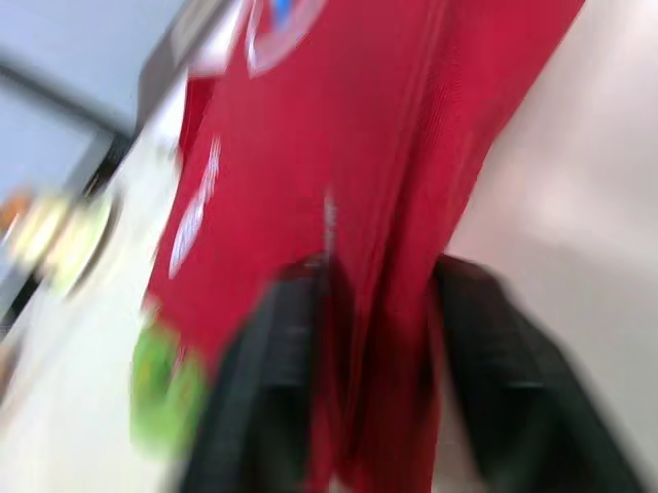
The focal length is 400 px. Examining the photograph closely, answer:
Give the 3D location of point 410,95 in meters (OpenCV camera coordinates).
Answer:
(0.015, -0.029, 0.078)

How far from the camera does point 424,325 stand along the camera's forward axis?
0.251 ft

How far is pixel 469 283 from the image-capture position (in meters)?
0.071

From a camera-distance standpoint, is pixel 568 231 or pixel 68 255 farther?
pixel 68 255

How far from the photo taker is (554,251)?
0.354 ft

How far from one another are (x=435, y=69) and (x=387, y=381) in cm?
6.2

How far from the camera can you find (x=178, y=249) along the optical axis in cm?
17.1

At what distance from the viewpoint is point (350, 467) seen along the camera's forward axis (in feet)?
0.281

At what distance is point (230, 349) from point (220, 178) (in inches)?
4.10

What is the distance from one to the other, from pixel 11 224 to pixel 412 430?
18.14 inches

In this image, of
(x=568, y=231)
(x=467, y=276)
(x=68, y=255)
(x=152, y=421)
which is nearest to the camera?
(x=467, y=276)

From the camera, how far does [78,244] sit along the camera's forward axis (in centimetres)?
40.3

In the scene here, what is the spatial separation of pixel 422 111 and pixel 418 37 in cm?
1.5

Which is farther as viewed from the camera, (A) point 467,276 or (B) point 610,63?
(B) point 610,63

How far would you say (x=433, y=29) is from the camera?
7.6 centimetres

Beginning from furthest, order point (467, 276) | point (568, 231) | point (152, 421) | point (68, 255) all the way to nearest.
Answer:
point (68, 255) > point (152, 421) > point (568, 231) > point (467, 276)

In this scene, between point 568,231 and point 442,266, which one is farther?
point 568,231

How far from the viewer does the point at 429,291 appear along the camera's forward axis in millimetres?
78

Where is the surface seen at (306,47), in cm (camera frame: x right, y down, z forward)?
(-0.8, -6.2, 12.7)

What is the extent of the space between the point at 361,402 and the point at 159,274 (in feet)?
0.426

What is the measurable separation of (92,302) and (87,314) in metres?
0.012

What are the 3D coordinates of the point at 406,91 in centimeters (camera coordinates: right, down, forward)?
(1.5, -3.0, 7.9)

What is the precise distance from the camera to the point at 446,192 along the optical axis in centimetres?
7.9
